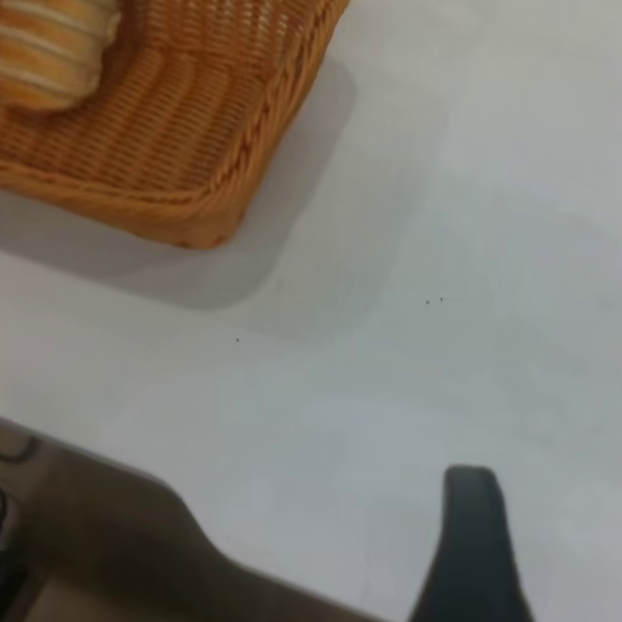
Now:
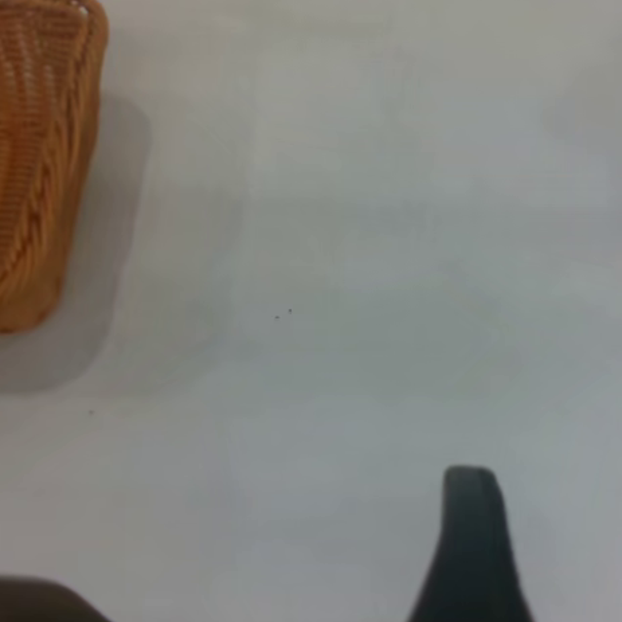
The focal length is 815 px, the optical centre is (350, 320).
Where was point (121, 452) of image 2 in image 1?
[255, 383]
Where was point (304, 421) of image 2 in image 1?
[429, 405]
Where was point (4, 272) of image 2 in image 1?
[208, 189]
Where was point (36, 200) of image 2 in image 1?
[251, 133]
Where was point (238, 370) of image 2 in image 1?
[379, 340]
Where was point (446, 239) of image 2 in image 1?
[614, 272]
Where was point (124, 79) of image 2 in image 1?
[344, 44]
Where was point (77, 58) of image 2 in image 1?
[318, 12]
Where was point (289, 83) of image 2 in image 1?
[498, 84]
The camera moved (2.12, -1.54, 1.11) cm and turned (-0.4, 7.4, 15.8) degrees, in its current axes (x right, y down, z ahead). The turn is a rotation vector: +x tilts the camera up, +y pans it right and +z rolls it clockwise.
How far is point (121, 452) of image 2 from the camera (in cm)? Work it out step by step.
In image 1: (255, 383)
Lens distortion: small
Without the rotation = (255, 383) rotated by (0.4, -7.4, -15.8) degrees = (168, 417)
Shift in x = 168 - 121 = 47 px
Pixels from centre = 168 - 350 = -182 px
Depth = (focal length · move right - pixels from centre · move ahead) / shift = (815 · 2.12 - (-182) · 1.11) / 47 = (1727.8 - (-202.02)) / 47 = 1929.82 / 47 = 41.1 cm
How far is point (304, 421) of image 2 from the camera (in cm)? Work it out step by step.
In image 1: (429, 405)
Lens distortion: small
Without the rotation = (429, 405) rotated by (0.4, -7.4, -15.8) degrees = (344, 389)
Shift in x = 344 - 304 = 40 px
Pixels from centre = 344 - 350 = -6 px
Depth = (focal length · move right - pixels from centre · move ahead) / shift = (815 · 2.12 - (-6) · 1.11) / 40 = (1727.8 - (-6.66)) / 40 = 1734.46 / 40 = 43.4 cm
